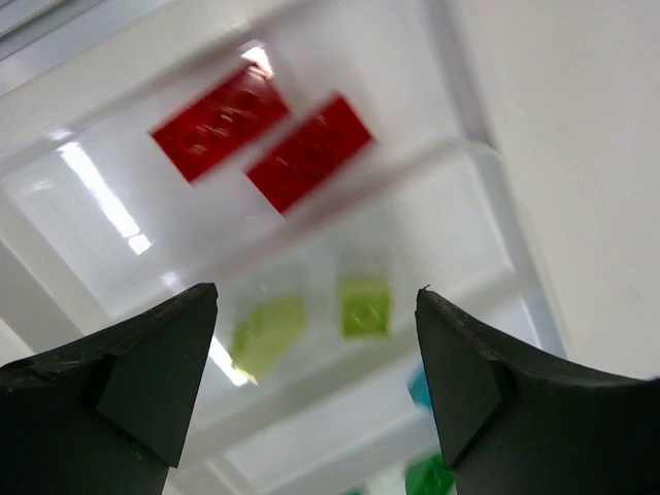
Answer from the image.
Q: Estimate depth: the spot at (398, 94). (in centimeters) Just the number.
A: 23.3
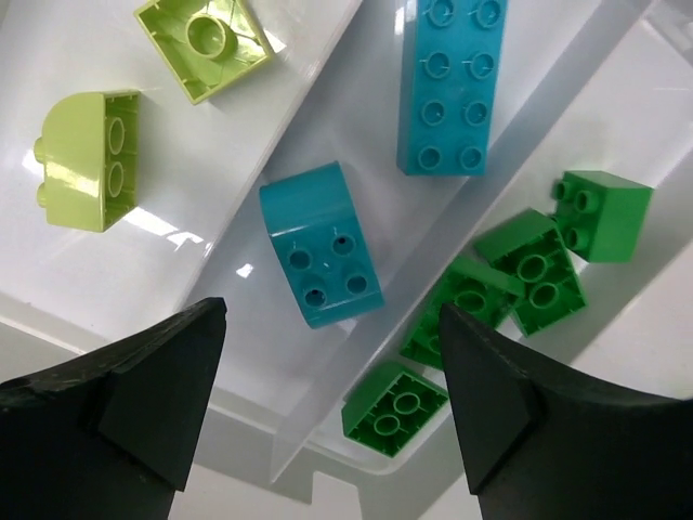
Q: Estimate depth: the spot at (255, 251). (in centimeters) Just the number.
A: 19.1
